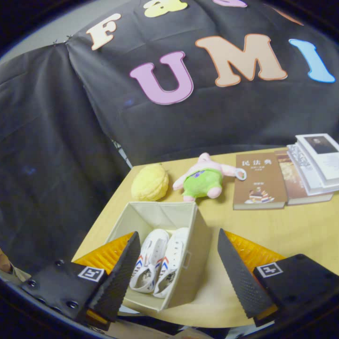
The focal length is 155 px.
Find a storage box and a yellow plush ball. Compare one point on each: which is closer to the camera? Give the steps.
Storage box: pixel (176, 226), depth: about 41.4 cm
Yellow plush ball: pixel (150, 183), depth: about 57.4 cm
Depths: 41.4 < 57.4
Answer: storage box
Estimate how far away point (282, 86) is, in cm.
47.0
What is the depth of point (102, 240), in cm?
52.1
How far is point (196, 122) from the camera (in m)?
0.758
